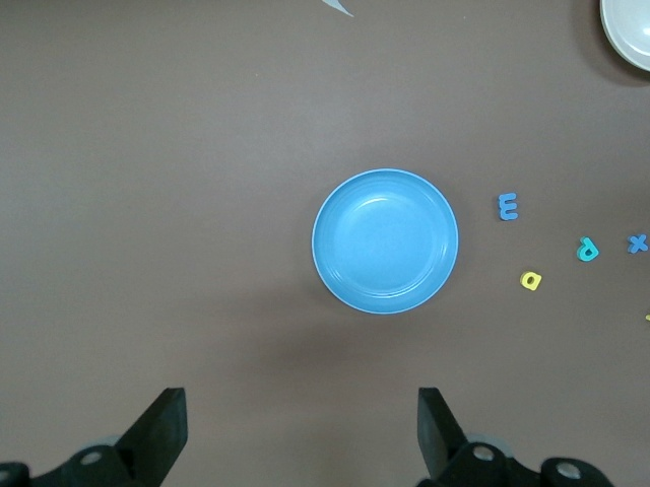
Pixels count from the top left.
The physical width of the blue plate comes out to 7.8 inches.
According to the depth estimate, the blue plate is 21.5 inches from the camera.
